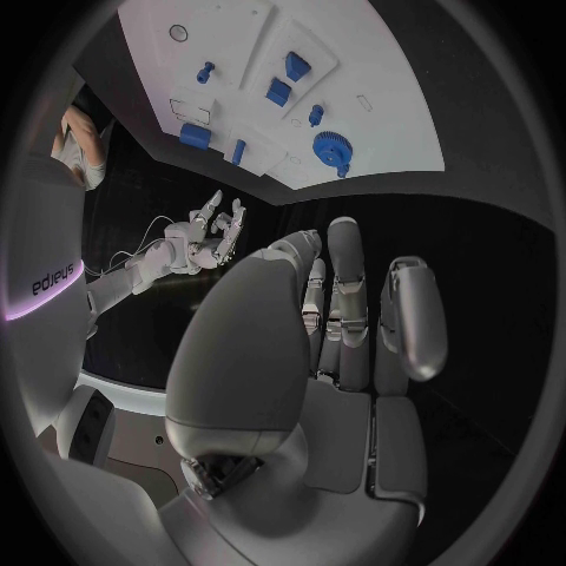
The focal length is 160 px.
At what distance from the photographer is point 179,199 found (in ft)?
3.13

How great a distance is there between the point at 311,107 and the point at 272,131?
0.295 ft

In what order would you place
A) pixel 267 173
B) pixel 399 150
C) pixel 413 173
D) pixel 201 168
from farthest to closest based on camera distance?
pixel 201 168 > pixel 267 173 > pixel 413 173 > pixel 399 150

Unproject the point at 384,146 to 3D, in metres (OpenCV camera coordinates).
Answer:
(0.133, -0.144, 0.154)

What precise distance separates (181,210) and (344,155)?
46.24 inches

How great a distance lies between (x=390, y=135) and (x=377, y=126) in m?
0.02

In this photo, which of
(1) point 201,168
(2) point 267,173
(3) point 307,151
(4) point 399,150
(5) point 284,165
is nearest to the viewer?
(4) point 399,150

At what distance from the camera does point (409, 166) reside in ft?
0.52

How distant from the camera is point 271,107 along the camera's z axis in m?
0.16

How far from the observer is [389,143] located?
144 millimetres

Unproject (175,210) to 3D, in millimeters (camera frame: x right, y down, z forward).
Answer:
(-793, -427, 962)

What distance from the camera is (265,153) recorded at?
273 mm

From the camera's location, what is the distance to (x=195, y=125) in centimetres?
22.6

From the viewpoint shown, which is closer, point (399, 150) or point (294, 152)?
point (399, 150)

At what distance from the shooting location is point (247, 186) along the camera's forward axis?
0.59 meters

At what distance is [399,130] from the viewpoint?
0.391ft

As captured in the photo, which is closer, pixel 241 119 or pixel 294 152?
pixel 241 119

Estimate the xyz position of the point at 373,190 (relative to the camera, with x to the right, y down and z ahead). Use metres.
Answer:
(0.184, -0.154, 0.278)

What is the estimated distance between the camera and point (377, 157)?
0.18 meters

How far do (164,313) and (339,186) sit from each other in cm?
126.4

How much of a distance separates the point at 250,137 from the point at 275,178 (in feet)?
0.57

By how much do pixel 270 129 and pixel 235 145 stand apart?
0.303ft

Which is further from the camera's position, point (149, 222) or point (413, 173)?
point (149, 222)
